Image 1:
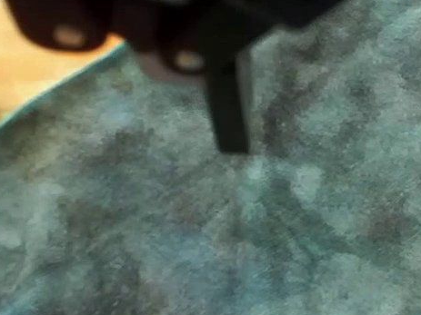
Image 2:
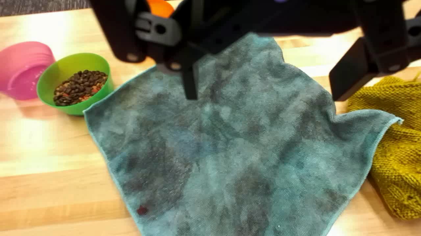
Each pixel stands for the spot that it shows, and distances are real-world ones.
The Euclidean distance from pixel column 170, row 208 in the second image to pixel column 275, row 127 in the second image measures 172 millimeters.
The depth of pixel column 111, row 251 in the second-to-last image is 339 millimeters.
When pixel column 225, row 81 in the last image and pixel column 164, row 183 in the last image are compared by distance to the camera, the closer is pixel column 164, row 183 in the last image.
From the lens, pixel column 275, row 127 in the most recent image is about 330 millimeters away.
